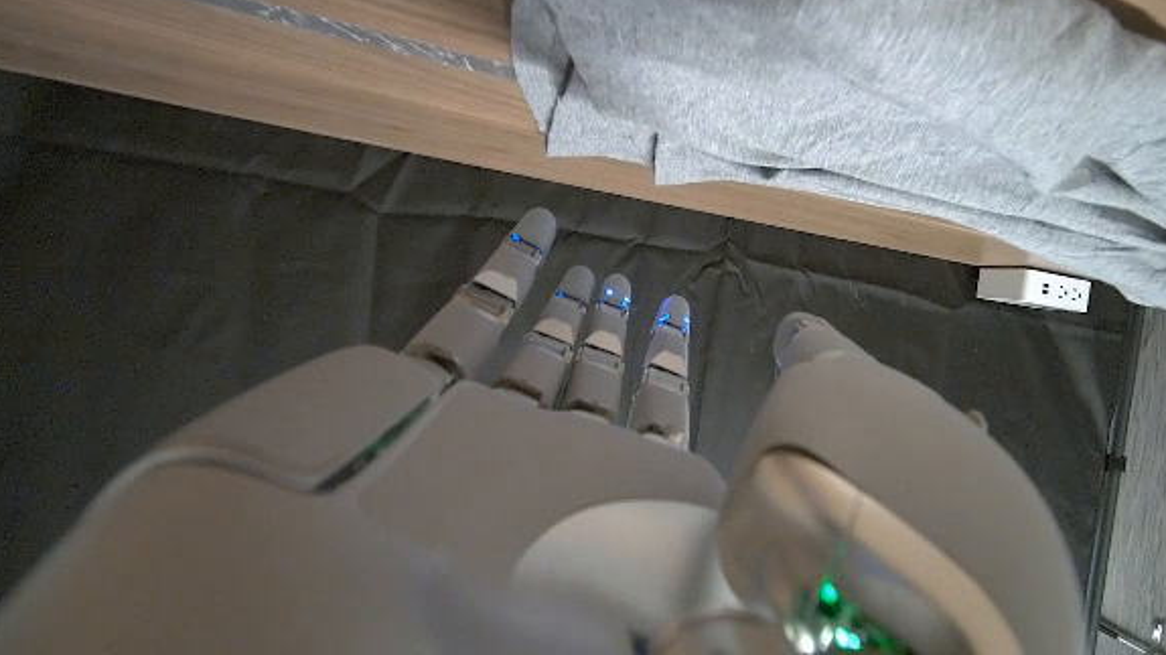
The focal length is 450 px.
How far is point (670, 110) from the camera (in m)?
0.214
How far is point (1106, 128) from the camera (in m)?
0.160
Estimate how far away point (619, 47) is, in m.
0.169
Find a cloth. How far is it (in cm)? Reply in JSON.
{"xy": [864, 63], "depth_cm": 12.6}
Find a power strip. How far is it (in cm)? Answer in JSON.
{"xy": [1016, 286], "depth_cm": 64.4}
